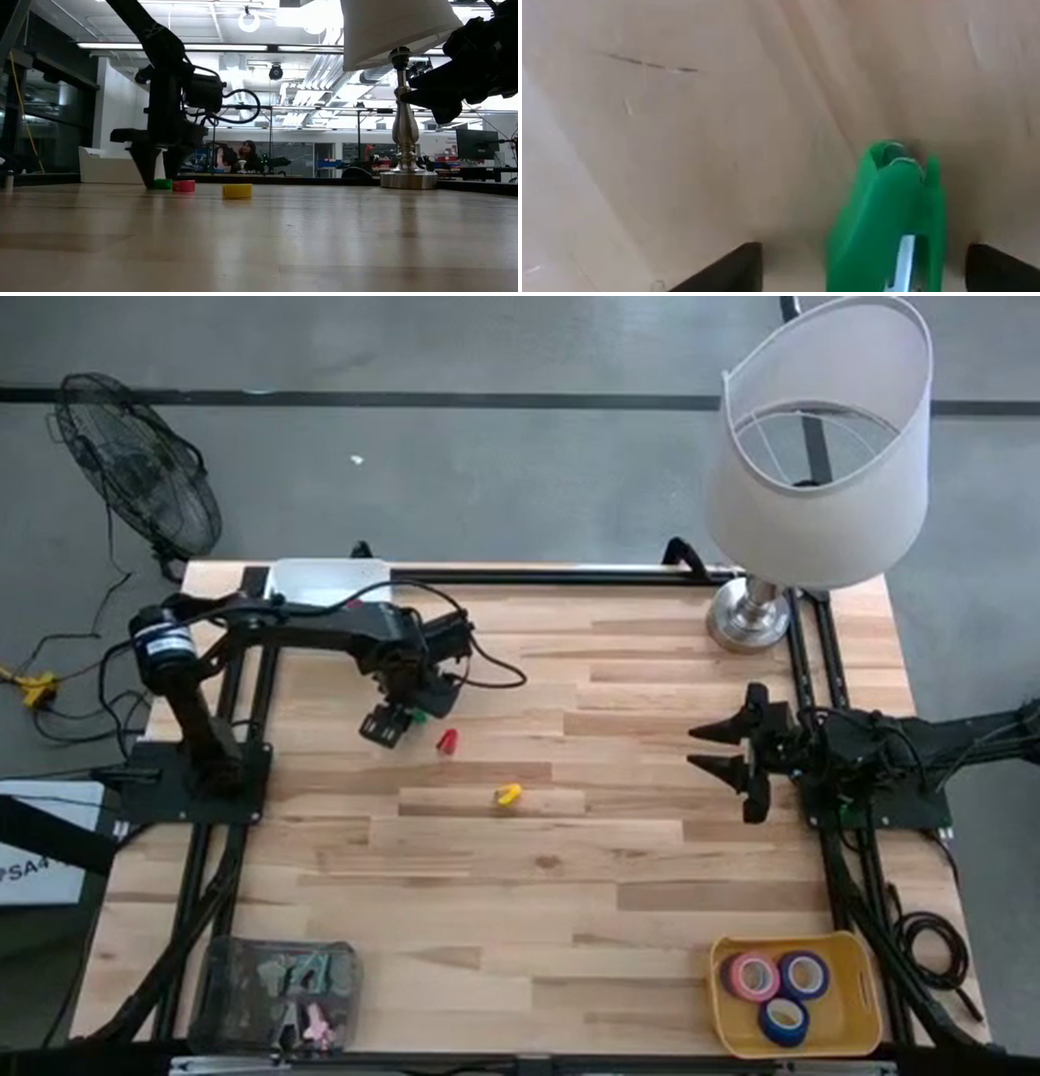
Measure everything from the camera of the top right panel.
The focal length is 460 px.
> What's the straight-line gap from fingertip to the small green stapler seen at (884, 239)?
approx. 1.9 centimeters
